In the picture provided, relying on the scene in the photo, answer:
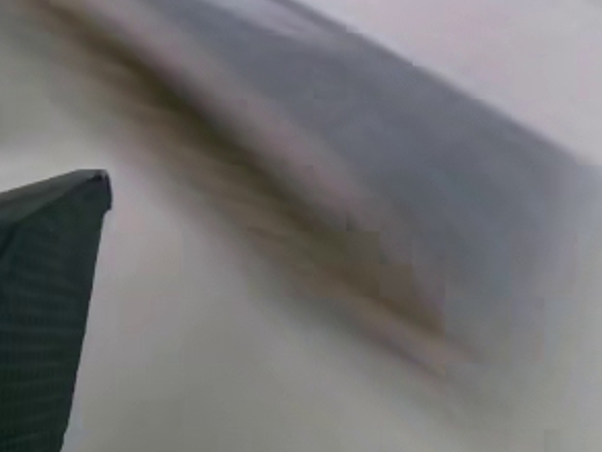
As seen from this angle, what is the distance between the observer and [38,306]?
0.080 metres

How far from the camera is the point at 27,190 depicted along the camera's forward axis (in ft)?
0.301

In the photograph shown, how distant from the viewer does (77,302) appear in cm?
9.2

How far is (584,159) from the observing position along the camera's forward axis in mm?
256

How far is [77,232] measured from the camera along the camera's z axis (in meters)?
0.093

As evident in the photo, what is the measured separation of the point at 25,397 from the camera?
77 millimetres

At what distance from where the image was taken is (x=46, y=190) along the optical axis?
92 mm
